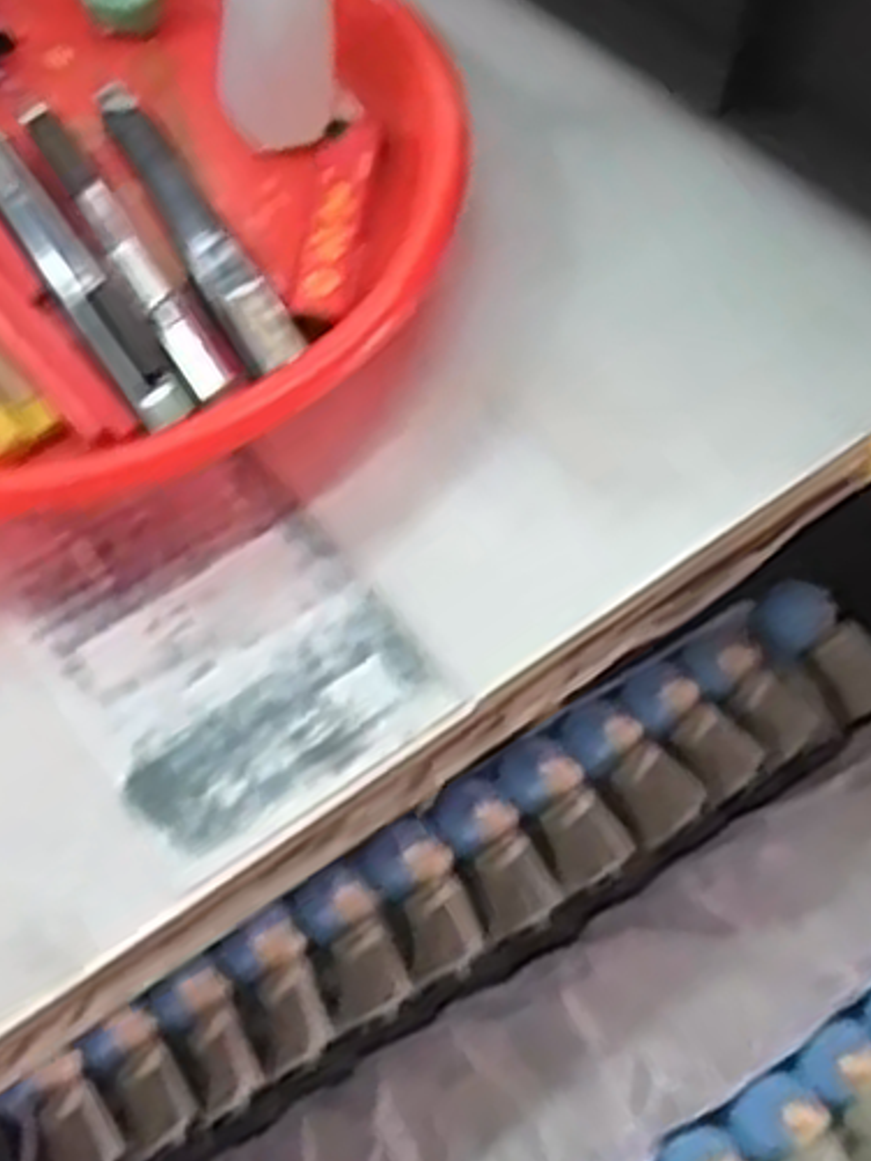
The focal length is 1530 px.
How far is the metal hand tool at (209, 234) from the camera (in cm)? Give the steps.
Edge pixels: (100, 96), (288, 366)
Physical size across the view ≈ 9.6 cm
Size in the image = √((288 − 100)² + (366 − 96)²) = 329 px
Depth = focal length × physical size / size in the image = 1530 × 9.6 / 329 = 44.6 cm
